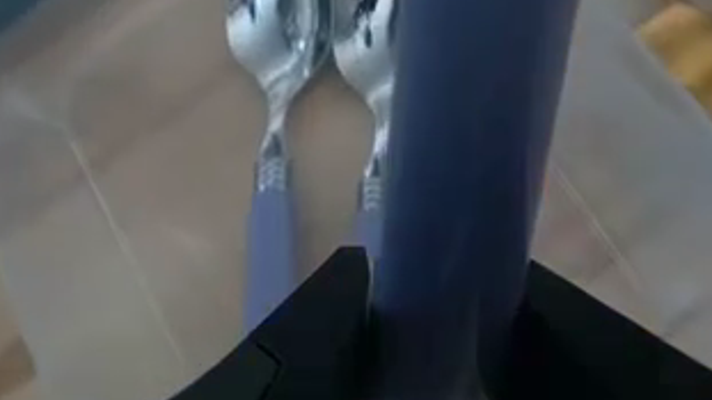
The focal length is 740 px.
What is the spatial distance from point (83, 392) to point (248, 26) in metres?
0.117

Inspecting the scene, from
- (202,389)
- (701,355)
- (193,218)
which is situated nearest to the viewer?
(202,389)

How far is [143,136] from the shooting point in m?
0.229

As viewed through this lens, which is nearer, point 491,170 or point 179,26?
point 491,170

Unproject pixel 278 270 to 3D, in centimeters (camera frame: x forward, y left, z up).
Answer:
(20.2, 2.1, -1.9)

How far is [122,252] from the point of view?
0.733ft

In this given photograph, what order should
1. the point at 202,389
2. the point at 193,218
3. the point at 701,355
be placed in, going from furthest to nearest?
1. the point at 193,218
2. the point at 701,355
3. the point at 202,389

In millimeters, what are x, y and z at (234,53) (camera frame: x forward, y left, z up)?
(228, 37, 45)

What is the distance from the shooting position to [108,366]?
21.7cm

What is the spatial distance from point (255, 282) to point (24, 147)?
0.093 m

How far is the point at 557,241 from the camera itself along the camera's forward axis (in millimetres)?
200

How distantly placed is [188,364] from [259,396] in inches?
6.13

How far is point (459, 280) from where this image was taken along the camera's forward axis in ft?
0.258

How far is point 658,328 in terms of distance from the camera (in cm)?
19.1

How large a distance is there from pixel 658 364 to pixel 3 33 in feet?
0.784

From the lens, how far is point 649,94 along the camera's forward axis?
202mm

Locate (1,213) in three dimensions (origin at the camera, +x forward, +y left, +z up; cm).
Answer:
(23.3, 11.1, -0.4)

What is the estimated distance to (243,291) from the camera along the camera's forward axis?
0.211m

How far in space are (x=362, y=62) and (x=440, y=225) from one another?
0.142 meters

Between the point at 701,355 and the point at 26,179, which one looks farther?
the point at 26,179

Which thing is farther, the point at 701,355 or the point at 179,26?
the point at 179,26

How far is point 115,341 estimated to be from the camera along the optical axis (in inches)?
8.59
